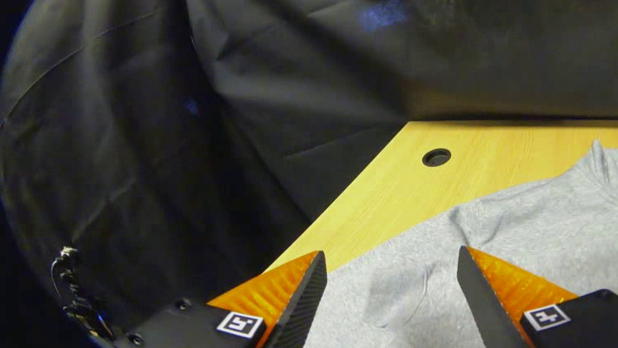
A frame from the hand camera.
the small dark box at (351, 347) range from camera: small dark box not found
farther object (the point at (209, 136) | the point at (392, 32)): the point at (209, 136)
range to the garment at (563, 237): 180 mm
